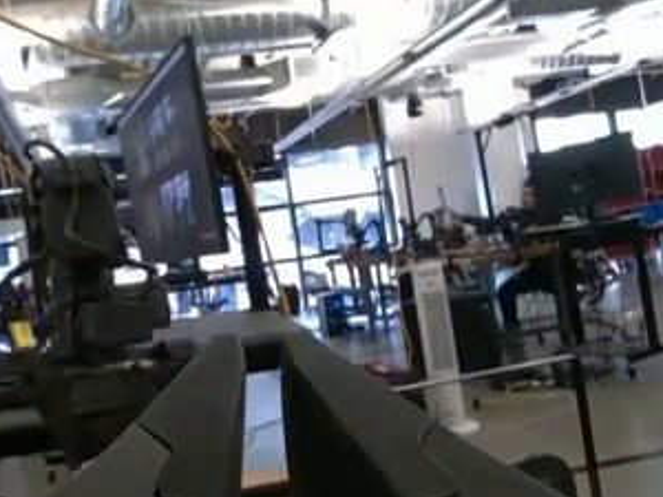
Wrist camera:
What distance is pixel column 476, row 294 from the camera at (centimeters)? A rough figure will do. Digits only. 438
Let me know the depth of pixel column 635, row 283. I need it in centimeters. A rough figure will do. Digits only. 499
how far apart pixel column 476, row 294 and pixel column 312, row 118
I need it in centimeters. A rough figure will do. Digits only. 199
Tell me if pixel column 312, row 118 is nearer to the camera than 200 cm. no
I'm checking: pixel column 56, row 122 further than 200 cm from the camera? yes
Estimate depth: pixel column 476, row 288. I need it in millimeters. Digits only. 4536
